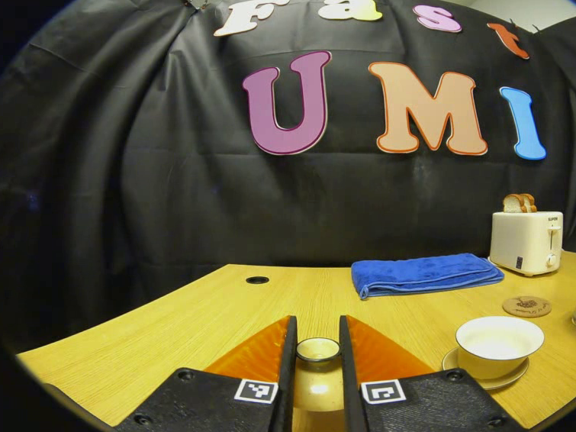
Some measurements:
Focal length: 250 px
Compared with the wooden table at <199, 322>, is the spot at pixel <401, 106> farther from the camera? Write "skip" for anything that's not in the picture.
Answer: Yes
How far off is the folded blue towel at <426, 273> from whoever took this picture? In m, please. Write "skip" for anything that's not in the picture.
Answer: 0.483 meters
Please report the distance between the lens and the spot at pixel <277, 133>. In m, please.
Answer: 0.645 meters
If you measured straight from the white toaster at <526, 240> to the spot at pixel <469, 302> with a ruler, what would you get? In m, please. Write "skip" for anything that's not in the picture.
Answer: 0.245 meters
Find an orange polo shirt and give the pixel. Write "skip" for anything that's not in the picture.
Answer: skip
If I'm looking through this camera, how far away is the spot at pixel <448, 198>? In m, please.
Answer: 0.563 meters
